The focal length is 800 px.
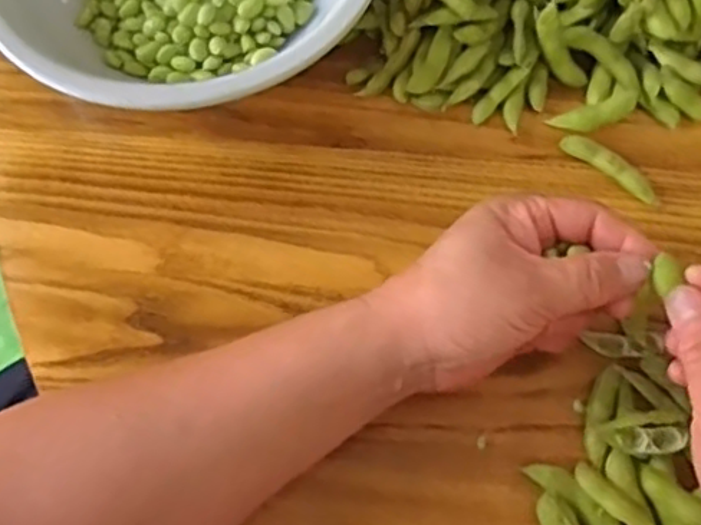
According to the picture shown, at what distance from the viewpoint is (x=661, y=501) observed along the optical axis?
0.373m

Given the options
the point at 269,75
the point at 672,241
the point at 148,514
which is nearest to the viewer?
the point at 148,514

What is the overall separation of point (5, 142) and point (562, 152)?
1.023ft

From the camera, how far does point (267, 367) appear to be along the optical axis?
1.122ft

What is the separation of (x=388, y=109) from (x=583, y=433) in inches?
7.83

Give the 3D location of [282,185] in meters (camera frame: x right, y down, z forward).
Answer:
(-0.038, -0.044, 0.438)

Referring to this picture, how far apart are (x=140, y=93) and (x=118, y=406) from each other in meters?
0.148

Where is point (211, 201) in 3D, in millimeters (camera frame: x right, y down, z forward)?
(-76, -35, 436)

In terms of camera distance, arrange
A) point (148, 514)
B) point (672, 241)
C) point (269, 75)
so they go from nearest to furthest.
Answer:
1. point (148, 514)
2. point (269, 75)
3. point (672, 241)

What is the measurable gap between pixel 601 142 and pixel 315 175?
0.159 meters

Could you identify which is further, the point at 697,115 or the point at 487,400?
the point at 697,115

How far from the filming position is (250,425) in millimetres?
336

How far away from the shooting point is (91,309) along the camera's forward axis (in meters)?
0.414

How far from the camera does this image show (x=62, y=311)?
1.357 ft

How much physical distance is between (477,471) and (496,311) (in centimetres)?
9.6

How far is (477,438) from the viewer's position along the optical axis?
1.284ft

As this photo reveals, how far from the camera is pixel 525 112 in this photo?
45.0cm

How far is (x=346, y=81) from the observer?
1.493 ft

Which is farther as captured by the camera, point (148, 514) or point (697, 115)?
point (697, 115)

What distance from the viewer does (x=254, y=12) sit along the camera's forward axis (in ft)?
1.433

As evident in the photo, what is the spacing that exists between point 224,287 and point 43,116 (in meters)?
0.152

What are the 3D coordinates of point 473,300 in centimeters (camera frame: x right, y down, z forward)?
(5.0, 1.4, 33.2)
